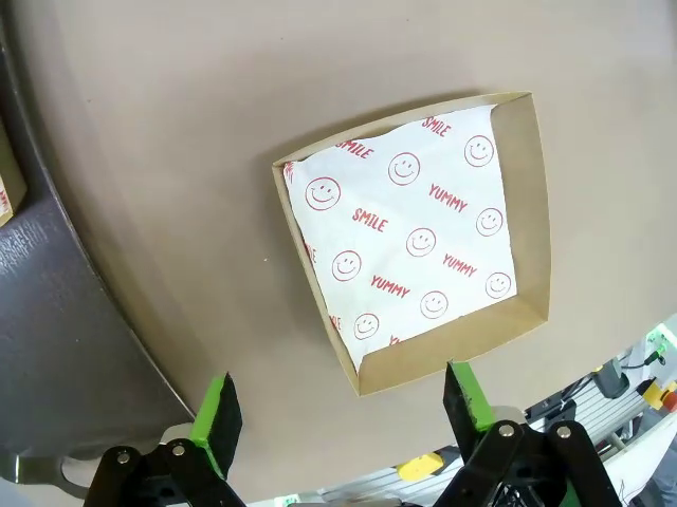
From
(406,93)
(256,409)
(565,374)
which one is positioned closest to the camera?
(406,93)

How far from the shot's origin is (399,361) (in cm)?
22.7

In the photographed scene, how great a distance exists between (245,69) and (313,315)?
14.0 centimetres

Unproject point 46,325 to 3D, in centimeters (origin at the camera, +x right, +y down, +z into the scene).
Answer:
(-18.9, 4.3, 19.5)

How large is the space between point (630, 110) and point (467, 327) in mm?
198

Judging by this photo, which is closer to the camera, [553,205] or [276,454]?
[553,205]

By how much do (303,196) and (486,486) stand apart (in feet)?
0.505

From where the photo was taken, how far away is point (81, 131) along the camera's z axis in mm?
161

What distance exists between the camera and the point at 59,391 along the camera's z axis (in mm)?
215

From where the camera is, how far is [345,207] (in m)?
0.198

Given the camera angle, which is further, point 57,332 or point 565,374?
point 565,374

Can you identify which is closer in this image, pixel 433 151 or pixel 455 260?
pixel 433 151

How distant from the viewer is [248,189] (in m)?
0.189

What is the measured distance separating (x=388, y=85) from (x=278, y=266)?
0.112 meters

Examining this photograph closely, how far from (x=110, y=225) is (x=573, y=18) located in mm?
300

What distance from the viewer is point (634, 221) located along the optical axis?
236 millimetres

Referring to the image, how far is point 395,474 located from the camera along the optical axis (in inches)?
19.57

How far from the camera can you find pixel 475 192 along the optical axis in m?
0.208

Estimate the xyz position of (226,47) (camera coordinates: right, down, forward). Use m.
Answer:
(-0.053, -0.101, 0.159)

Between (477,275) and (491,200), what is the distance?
1.90 inches

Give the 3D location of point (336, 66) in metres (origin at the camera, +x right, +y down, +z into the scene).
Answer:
(0.000, -0.094, 0.171)

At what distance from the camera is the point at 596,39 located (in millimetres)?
177

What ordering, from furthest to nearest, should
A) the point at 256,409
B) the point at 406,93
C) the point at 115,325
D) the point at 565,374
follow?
the point at 565,374 → the point at 256,409 → the point at 115,325 → the point at 406,93
